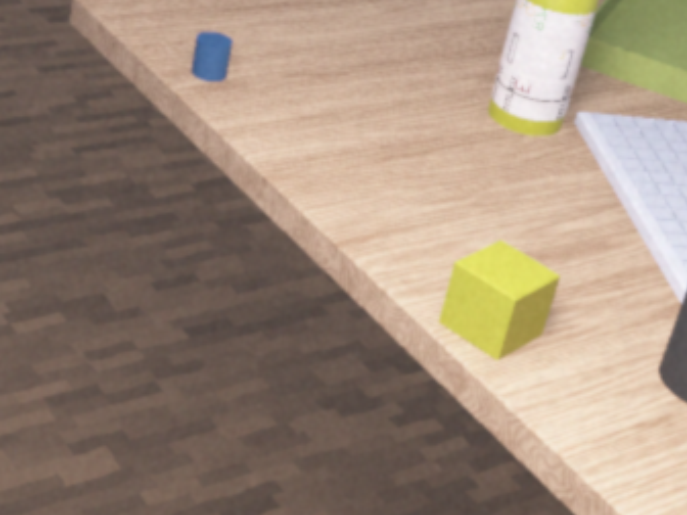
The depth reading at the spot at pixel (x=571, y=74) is 1.3 m.
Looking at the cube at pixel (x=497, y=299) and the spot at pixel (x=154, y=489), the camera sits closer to the cube at pixel (x=497, y=299).
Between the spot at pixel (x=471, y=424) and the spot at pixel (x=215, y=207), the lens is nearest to the spot at pixel (x=471, y=424).
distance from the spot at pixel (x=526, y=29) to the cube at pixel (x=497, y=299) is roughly 0.3 m
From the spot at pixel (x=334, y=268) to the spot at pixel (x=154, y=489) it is 1.2 m.
